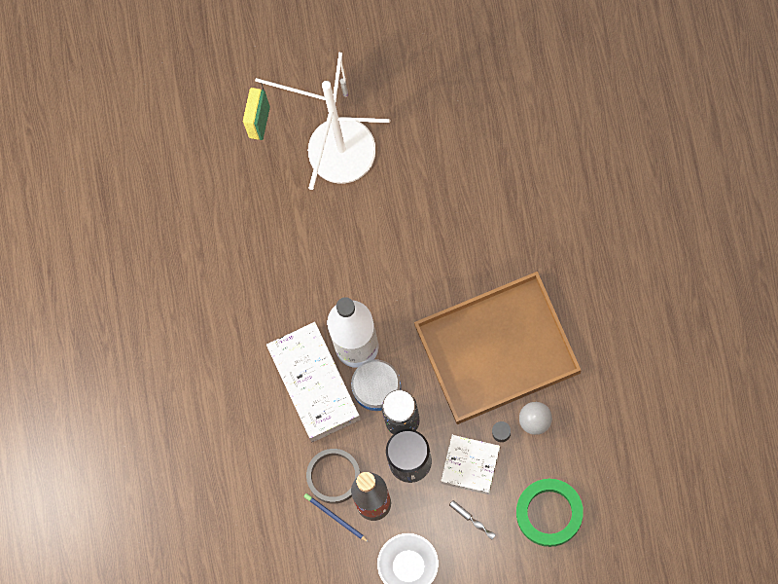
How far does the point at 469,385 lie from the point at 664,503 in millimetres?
391

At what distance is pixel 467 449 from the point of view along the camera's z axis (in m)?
4.360

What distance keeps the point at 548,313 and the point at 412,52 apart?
21.20 inches

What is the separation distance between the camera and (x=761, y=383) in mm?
4387

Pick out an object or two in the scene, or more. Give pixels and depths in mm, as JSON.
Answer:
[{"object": "bowl", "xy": [407, 561], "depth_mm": 4342}, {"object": "bottle", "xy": [371, 496], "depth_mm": 4201}]

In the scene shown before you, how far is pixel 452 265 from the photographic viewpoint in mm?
4466

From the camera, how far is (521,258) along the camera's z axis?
4.462 metres

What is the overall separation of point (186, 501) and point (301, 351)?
0.326 metres

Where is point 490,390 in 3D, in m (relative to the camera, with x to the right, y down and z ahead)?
(0.176, 0.171, 4.406)

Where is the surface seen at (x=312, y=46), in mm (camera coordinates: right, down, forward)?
(-137, -441, 4576)

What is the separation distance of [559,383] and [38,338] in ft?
3.006

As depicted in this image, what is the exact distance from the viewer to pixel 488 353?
4422 millimetres

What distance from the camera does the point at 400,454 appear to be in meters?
4.279

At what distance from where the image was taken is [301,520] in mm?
4372

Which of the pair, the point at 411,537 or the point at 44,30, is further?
the point at 44,30

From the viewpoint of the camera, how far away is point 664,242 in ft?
14.619
